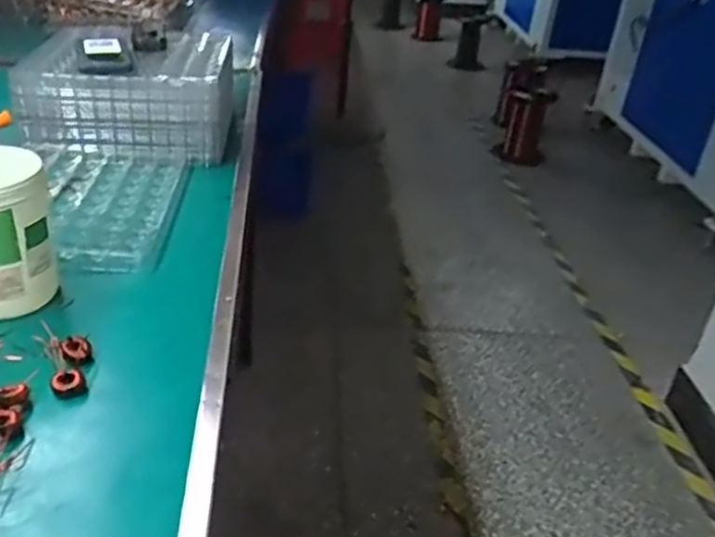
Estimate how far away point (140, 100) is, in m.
0.997
